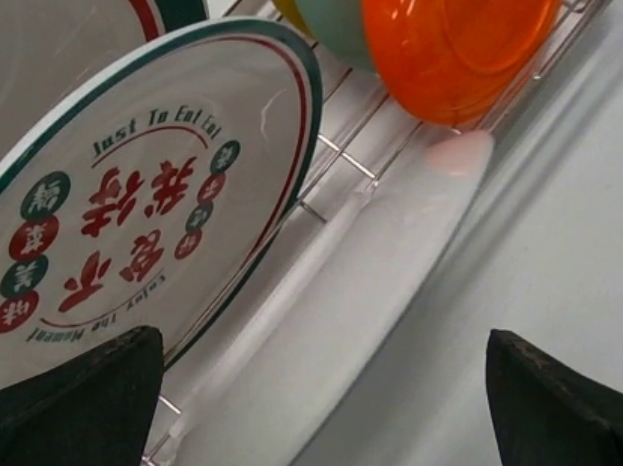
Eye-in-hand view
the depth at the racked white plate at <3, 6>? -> 19.7 cm
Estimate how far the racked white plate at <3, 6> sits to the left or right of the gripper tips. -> 11.0 cm to the left
